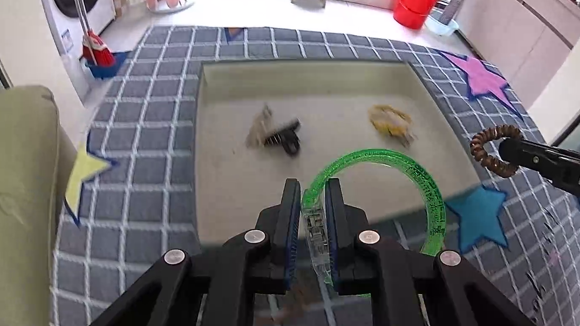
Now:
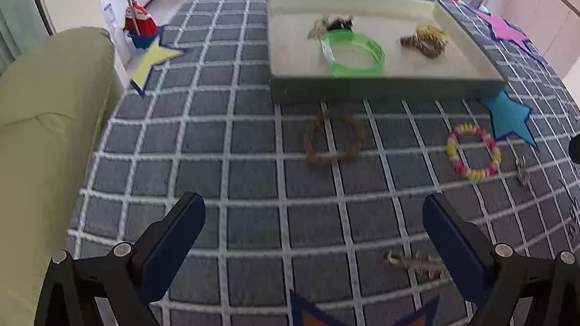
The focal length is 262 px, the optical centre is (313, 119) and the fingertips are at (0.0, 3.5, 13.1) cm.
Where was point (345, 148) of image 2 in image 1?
[289, 306]
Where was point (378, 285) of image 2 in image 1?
out of view
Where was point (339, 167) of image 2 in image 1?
[282, 325]
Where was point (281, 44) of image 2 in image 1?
[215, 155]
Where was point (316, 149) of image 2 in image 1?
[255, 308]
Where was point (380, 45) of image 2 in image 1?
[336, 141]
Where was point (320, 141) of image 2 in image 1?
[260, 300]
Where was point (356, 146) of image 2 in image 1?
[299, 301]
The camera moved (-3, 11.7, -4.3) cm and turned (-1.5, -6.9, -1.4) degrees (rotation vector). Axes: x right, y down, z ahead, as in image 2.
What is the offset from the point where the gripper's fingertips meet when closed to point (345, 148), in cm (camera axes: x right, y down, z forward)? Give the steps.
Same point in image 1: (289, 306)
Lens distortion: too large to triangulate
Estimated depth ~ 21.6 cm
Right of the camera = (x - centre x) * depth / focal length = (345 - 313) * 21.6 / 262 = 2.6 cm
Down from the camera = (y - centre y) * depth / focal length = (148 - 119) * 21.6 / 262 = 2.4 cm
From the fingertips = (right, down, depth) - fingertips = (2.6, 2.4, 21.6) - (0.0, 3.5, 13.1) = (2.6, -1.1, 8.5) cm
Is that point where the fingertips would close? no
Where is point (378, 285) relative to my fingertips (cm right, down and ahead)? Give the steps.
Same point in image 1: out of view, so can't triangulate
Estimated depth ~ 14.7 cm
Right of the camera ~ 4.4 cm
Down from the camera ~ 11.2 cm
From the fingertips = (right, down, depth) - fingertips = (4.4, 11.2, 14.7) - (0.0, 3.5, 13.1) = (4.4, 7.7, 1.6) cm
Is that point where the fingertips would close? no
